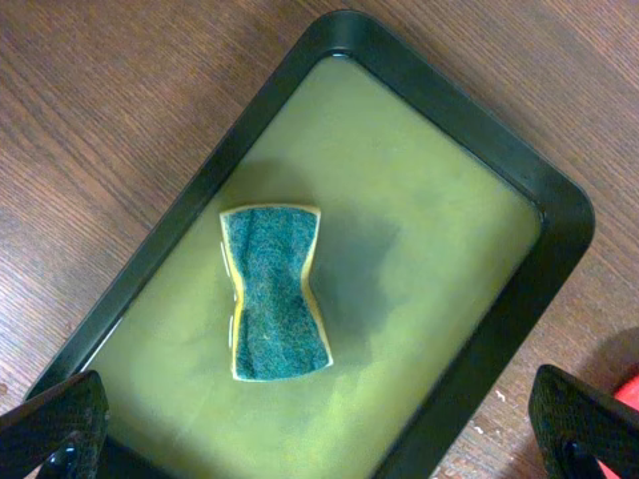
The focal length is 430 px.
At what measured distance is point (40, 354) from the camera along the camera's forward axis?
0.790ft

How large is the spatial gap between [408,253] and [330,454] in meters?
0.13

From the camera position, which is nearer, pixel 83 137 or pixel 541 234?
pixel 83 137

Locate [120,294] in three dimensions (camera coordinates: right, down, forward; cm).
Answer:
(-10.2, 2.8, 22.2)

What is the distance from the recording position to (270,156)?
0.826ft

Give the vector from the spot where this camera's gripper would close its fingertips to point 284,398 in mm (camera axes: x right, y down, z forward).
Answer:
(-20, 59, 157)

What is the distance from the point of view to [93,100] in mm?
246

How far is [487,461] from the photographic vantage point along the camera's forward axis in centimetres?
26.9

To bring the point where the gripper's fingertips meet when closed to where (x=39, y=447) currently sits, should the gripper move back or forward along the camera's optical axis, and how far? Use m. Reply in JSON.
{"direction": "back", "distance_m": 0.022}

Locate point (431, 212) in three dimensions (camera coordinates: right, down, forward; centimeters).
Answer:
(6.8, -1.7, 26.2)

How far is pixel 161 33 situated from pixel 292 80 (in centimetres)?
8.2

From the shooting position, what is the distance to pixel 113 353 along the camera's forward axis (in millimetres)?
240

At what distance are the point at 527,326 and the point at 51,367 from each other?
23.9 cm

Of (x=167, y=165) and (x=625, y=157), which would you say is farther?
(x=625, y=157)

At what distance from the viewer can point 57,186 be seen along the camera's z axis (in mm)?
243

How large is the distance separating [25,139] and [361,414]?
249 mm

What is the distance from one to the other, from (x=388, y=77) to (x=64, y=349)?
22.5cm

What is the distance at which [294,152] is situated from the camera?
254 millimetres

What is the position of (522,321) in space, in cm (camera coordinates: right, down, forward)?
(11.1, 4.5, 23.5)

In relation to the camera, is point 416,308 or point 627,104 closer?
point 416,308

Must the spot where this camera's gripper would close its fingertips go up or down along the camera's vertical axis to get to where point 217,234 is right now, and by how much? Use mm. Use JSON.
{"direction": "up", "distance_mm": 37}

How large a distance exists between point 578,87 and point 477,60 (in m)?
0.07

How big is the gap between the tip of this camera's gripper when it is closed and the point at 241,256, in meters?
0.14

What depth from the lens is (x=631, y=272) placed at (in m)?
0.28

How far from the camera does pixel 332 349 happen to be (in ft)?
0.84
